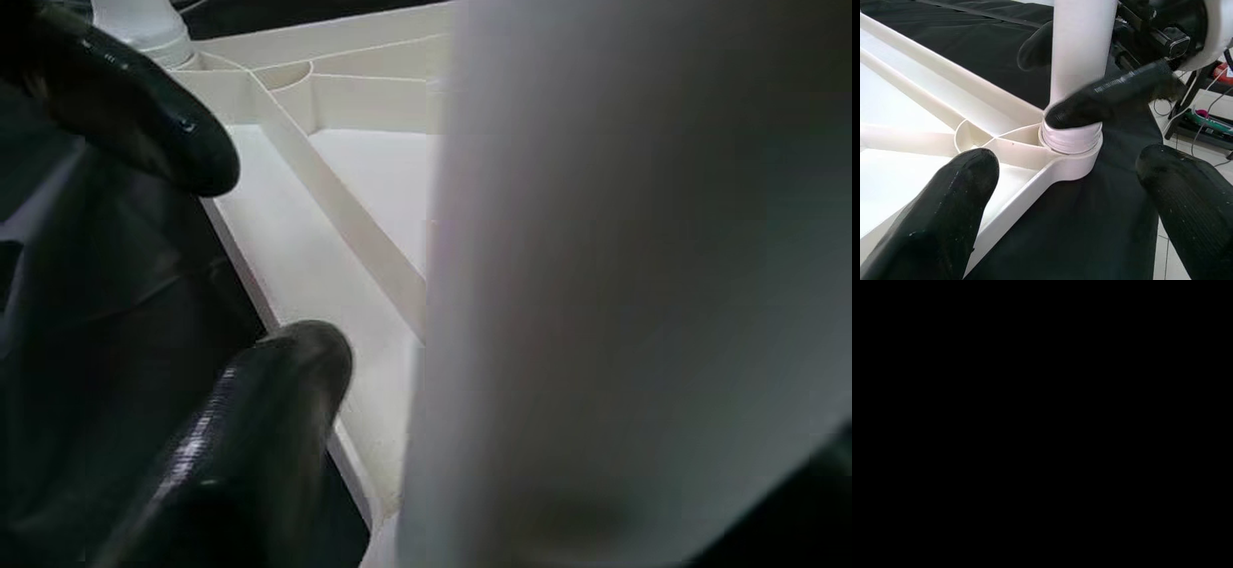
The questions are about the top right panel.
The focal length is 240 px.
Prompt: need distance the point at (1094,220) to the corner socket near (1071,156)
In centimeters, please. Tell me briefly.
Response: The estimated distance from the corner socket near (1071,156) to the point at (1094,220) is 5.4 centimetres.

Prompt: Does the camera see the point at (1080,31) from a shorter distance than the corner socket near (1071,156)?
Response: Yes

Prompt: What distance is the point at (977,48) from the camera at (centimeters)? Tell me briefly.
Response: The camera sees the point at (977,48) at a depth of 36.5 centimetres.

